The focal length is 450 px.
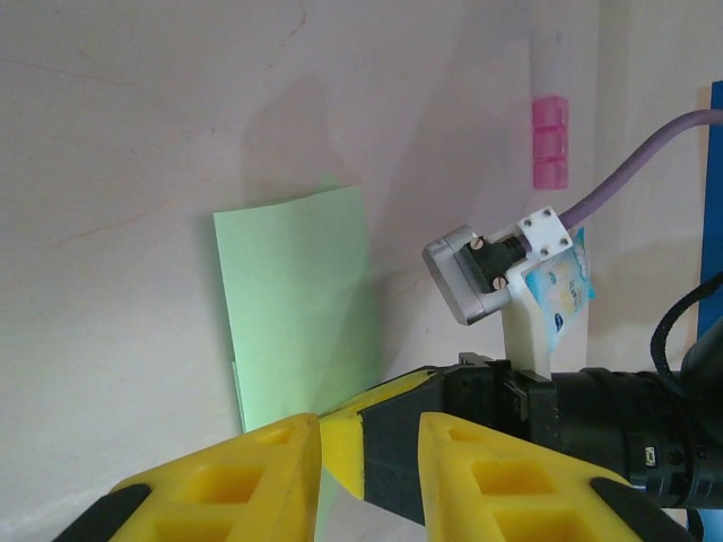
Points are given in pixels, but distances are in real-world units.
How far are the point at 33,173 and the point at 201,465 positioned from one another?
102mm

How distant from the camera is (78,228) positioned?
0.431ft

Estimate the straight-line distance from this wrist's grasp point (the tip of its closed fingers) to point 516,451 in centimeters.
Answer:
3.2

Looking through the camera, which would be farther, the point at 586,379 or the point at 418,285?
the point at 418,285

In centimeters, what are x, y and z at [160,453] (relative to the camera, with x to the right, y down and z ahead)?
(-7.1, 6.4, 15.5)

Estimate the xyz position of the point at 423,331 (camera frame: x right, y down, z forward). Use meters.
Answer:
(0.039, 0.039, 0.285)

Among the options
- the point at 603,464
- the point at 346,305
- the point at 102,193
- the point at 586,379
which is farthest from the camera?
the point at 346,305

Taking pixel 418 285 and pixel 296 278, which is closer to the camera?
pixel 296 278

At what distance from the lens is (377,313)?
0.813 ft

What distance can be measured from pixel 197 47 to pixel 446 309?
21.8cm

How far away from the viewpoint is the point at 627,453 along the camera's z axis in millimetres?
171

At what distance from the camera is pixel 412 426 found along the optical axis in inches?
7.02

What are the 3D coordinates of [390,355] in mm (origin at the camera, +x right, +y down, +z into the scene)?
(16, 49, 258)

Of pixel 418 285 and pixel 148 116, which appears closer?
pixel 148 116

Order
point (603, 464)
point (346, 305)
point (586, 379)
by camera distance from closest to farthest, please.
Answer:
point (603, 464)
point (586, 379)
point (346, 305)

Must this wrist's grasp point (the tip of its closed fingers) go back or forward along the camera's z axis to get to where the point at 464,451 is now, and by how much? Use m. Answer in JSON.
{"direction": "back", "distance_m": 0.021}

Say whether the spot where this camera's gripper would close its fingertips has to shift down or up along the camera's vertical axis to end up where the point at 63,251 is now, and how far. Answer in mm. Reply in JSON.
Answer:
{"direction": "up", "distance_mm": 40}

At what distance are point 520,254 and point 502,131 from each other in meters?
0.22

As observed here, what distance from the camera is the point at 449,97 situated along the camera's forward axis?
0.30 meters

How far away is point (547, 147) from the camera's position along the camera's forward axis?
42.0cm

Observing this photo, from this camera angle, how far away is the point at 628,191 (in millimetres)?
658

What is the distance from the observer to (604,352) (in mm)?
688

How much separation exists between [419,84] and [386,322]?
145 mm

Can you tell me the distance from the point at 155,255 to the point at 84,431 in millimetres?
59

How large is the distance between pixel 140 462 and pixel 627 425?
0.18 metres

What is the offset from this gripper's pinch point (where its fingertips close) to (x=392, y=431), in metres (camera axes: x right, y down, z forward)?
(0.011, 0.030, 0.085)

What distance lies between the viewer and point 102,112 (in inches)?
5.31
